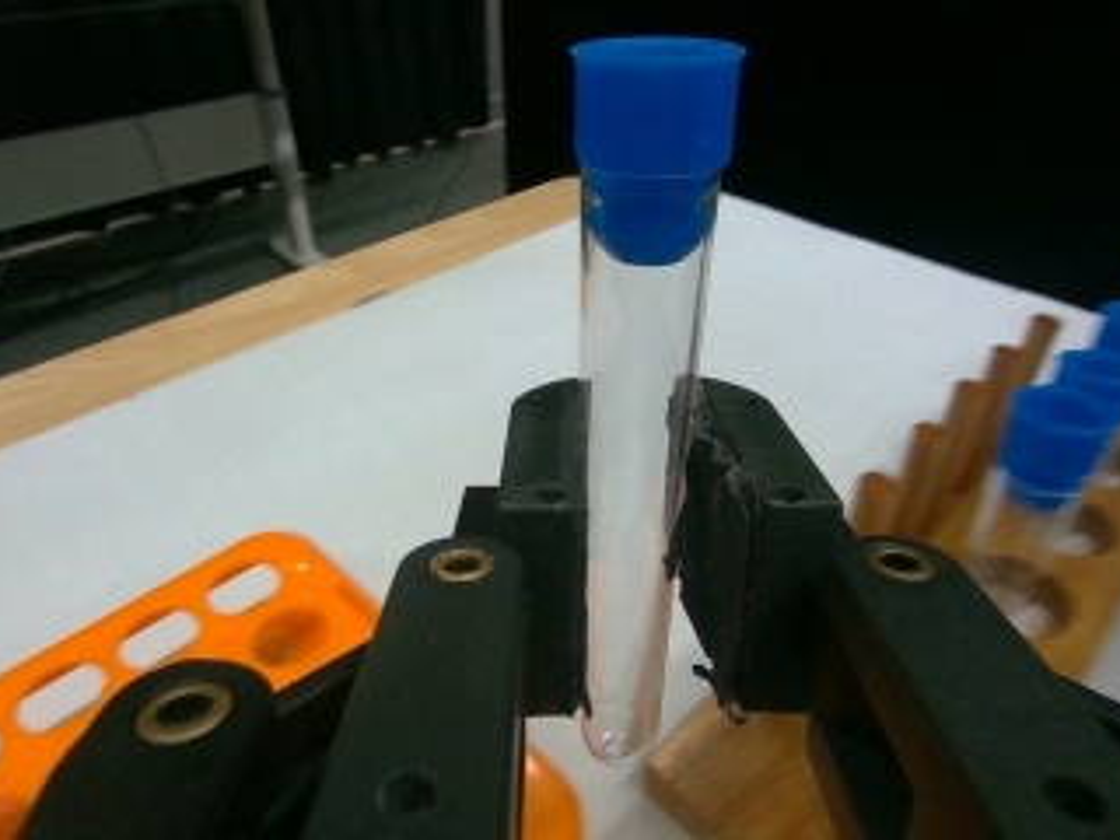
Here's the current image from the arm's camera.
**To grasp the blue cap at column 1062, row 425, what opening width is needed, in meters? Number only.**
0.015

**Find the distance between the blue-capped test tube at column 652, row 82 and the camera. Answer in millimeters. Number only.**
58

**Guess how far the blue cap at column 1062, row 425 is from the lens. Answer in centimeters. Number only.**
13.0

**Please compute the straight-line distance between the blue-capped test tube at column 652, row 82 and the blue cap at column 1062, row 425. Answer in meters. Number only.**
0.111

